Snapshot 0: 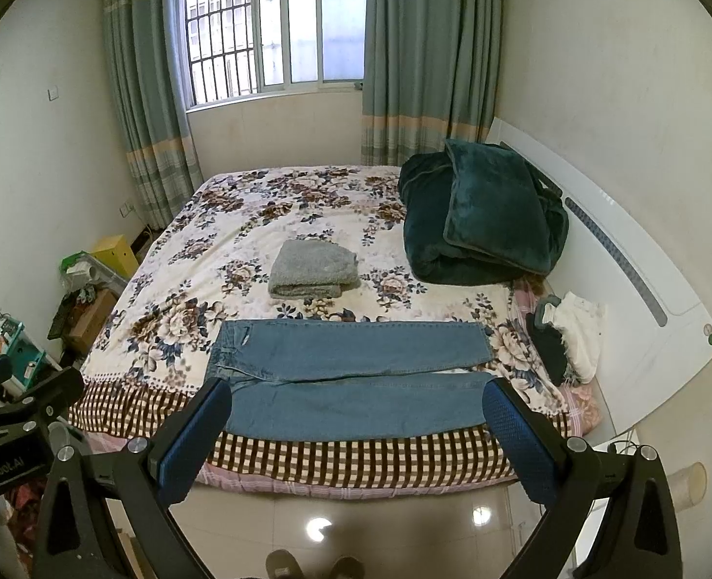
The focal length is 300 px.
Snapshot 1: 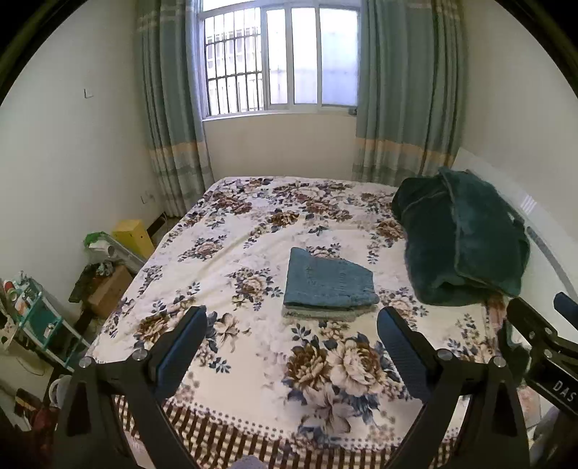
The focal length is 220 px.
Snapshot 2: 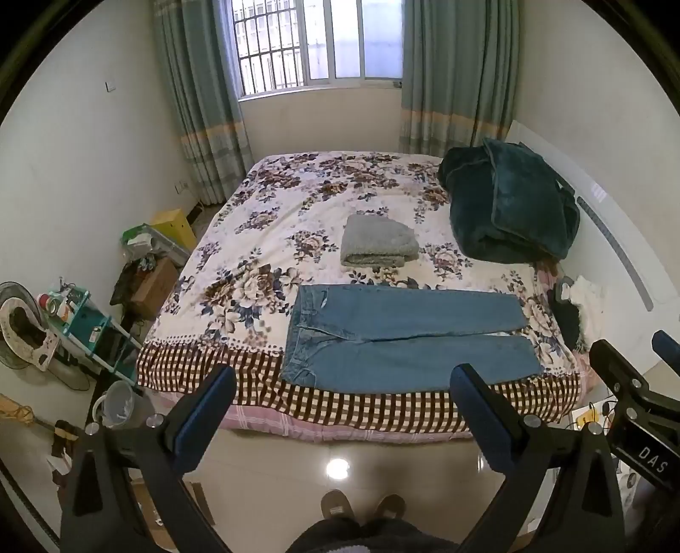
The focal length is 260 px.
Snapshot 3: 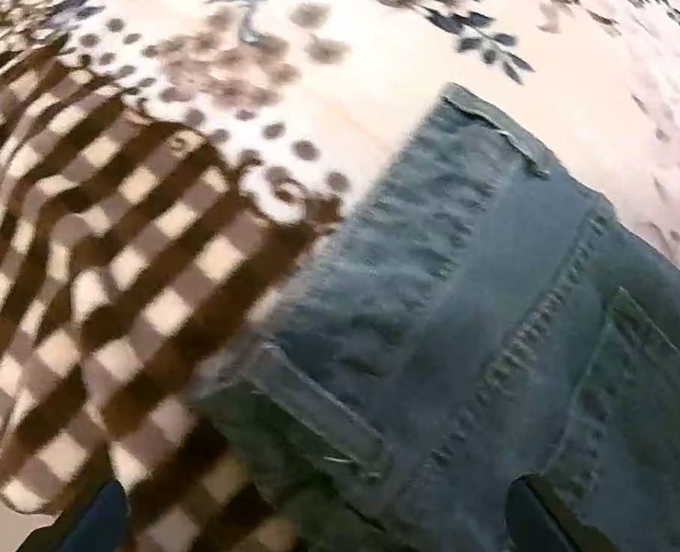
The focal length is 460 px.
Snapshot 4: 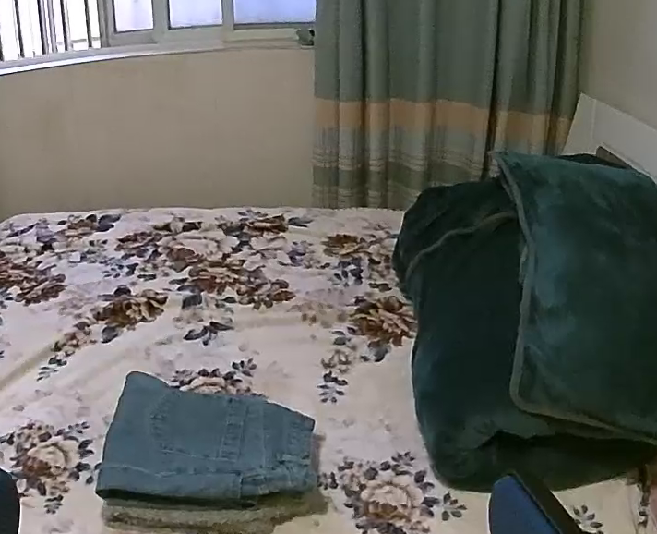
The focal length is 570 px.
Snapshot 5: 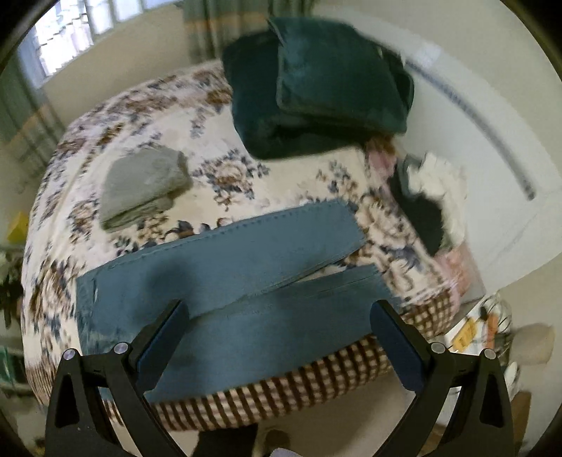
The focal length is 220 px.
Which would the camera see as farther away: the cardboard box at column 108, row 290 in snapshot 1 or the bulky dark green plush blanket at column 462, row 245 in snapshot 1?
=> the cardboard box
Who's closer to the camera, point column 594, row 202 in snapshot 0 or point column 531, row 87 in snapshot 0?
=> point column 594, row 202 in snapshot 0
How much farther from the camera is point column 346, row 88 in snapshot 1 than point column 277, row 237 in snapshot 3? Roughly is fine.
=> 48 inches
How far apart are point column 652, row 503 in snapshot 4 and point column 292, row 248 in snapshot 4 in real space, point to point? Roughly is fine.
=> 41 inches
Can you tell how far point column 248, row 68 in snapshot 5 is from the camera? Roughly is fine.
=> 17 inches
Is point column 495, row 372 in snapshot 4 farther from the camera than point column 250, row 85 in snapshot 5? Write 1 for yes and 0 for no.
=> 1
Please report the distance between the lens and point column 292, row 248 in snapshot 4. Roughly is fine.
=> 58 inches
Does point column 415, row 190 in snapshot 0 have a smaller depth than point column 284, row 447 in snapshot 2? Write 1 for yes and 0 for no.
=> 0
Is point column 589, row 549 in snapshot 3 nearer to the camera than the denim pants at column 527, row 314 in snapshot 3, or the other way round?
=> point column 589, row 549 in snapshot 3
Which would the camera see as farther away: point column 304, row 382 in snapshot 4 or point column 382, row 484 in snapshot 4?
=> point column 304, row 382 in snapshot 4
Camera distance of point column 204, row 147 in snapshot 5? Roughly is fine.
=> 23 inches
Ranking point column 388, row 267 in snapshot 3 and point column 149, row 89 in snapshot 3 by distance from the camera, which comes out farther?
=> point column 149, row 89 in snapshot 3
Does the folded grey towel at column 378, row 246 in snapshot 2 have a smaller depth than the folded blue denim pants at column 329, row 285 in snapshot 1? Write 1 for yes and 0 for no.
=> 0
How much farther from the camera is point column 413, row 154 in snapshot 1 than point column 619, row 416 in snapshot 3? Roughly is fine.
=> 50 inches
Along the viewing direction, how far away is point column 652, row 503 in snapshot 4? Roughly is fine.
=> 31 inches
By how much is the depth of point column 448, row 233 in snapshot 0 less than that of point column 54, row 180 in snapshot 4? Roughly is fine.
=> 37 inches
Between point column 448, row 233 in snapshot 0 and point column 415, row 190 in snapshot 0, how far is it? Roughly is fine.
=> 13 inches
